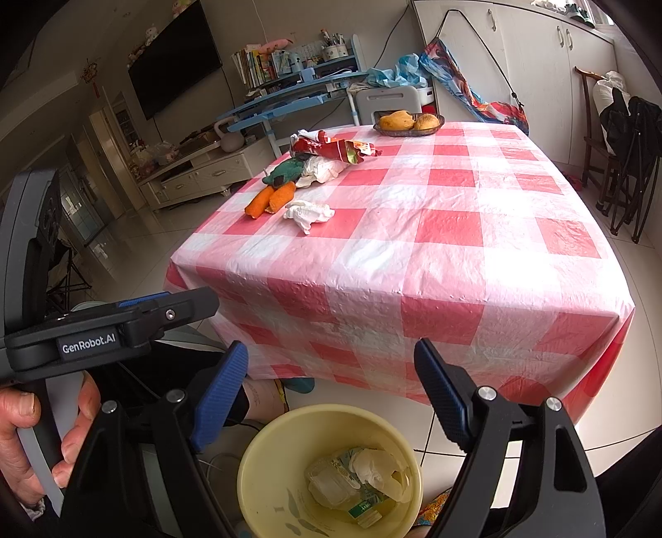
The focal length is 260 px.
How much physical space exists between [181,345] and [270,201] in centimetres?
34.5

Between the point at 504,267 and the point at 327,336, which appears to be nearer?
the point at 504,267

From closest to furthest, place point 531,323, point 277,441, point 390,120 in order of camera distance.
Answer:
point 531,323 < point 277,441 < point 390,120

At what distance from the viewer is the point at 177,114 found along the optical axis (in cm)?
165.6

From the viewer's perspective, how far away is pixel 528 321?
0.129 metres

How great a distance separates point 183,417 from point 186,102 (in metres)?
2.481

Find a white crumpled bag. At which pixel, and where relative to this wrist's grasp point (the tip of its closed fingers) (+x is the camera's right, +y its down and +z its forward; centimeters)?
(323,170), offset (-1.1, -17.2, 17.2)

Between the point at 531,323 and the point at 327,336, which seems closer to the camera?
the point at 531,323

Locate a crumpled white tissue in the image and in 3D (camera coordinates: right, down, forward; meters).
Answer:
(308,213), at (-0.021, -0.061, 0.239)

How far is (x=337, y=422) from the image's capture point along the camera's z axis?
12.20 inches

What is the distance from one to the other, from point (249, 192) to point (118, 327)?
1.111 feet

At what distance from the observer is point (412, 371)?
24.7 cm

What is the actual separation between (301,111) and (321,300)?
166.1cm

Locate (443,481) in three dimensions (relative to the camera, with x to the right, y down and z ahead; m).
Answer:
(0.213, 0.388, 0.331)

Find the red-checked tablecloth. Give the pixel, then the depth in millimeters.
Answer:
(447, 257), 170 millimeters

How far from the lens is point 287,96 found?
38.01 inches

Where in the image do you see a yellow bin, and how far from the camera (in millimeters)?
(265, 468), 269 millimeters

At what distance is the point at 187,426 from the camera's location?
0.060 meters

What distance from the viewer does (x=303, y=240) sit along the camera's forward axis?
9.19 inches

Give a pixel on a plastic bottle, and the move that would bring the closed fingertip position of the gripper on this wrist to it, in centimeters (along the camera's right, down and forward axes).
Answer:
(344, 493), offset (2.2, 33.9, 19.6)

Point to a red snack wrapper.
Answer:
(335, 149)

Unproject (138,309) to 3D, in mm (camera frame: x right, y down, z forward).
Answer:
(-79, 13, 82)

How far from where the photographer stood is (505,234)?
16.9cm
